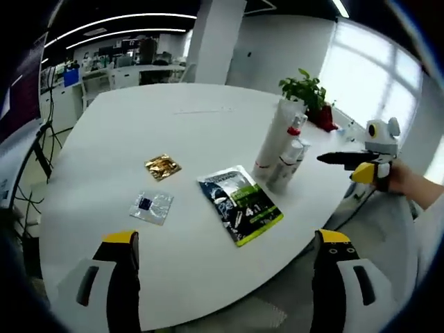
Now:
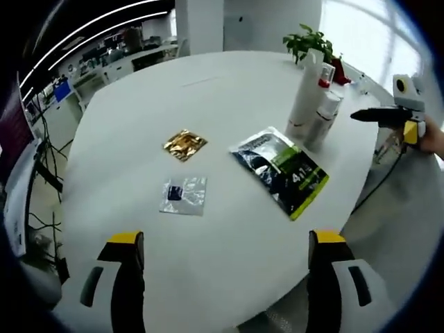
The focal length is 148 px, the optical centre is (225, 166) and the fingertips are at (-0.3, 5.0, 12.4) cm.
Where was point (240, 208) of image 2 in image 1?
[194, 227]
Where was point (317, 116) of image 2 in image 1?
[279, 160]
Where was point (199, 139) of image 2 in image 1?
[175, 165]
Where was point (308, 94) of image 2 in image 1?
[276, 140]
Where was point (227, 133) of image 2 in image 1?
[200, 164]
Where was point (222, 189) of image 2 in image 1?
[183, 209]
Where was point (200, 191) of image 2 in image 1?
[165, 207]
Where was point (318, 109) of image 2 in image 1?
[282, 155]
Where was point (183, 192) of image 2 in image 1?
[152, 205]
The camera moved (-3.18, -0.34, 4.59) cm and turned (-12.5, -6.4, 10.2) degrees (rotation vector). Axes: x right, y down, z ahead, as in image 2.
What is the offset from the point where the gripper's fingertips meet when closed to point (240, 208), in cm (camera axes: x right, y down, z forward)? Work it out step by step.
Match in image 1: (194, 227)
Lens distortion: too large to triangulate
Estimated depth ≈ 19.8 cm
Right of the camera ≈ 2.1 cm
Down from the camera ≈ 5.8 cm
Offset = (right, down, depth) - fingertips = (2.1, 5.8, 19.8) - (-0.3, 5.0, 12.4) = (2.4, 0.8, 7.4) cm
Would the fingertips close on that exact spot? no
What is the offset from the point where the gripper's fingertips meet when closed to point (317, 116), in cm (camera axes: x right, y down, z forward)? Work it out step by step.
Match in image 1: (279, 160)
Lens distortion: too large to triangulate
Estimated depth ≈ 21.1 cm
Right of the camera ≈ 16.1 cm
Down from the camera ≈ -8.8 cm
Offset = (right, down, depth) - fingertips = (16.1, -8.8, 21.1) - (-0.3, 5.0, 12.4) = (16.4, -13.8, 8.7) cm
Would the fingertips close on that exact spot? no
